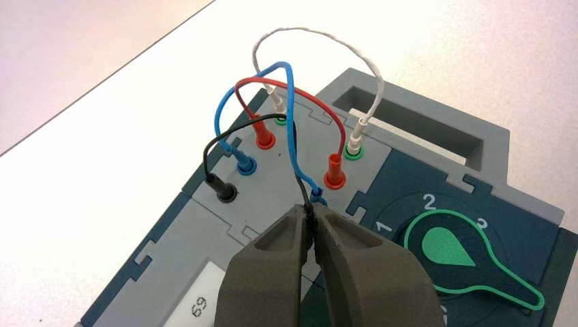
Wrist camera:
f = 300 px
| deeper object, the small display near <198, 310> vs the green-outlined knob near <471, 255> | The small display. |
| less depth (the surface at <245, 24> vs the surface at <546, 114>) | The surface at <546, 114>. |
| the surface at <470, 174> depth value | 0.180 m. |
